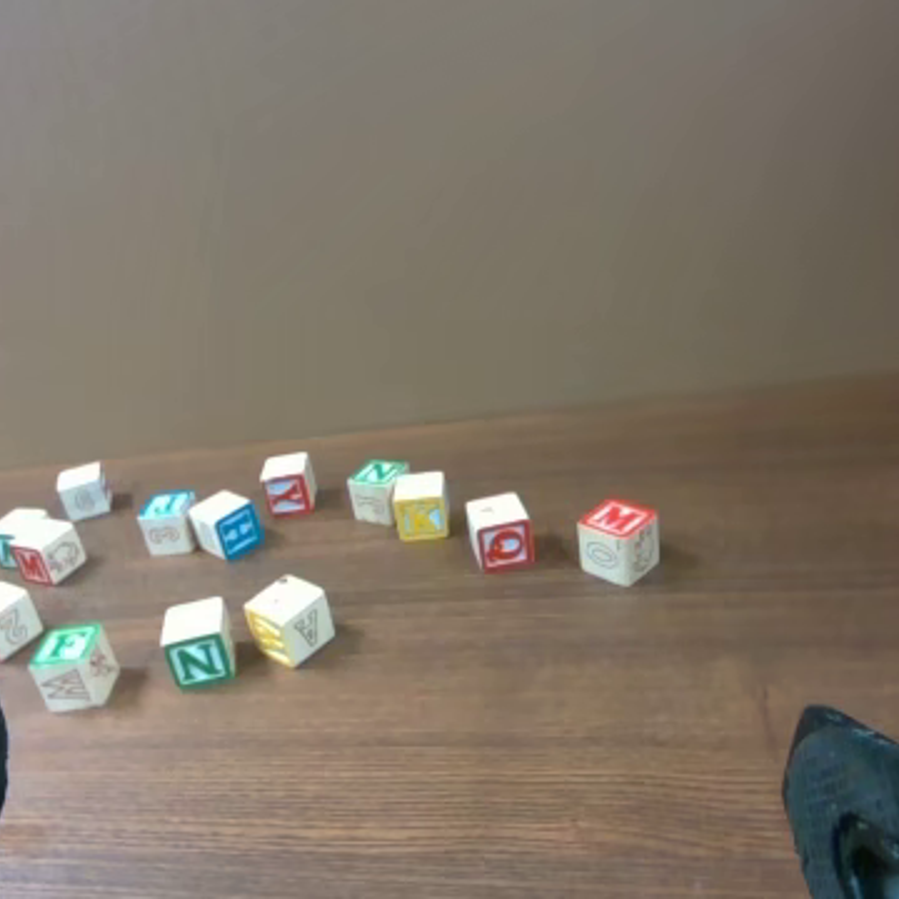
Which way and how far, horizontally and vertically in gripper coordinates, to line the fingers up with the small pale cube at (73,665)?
16 cm to the left, 18 cm down
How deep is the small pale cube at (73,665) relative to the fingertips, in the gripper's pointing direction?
Around 24 cm
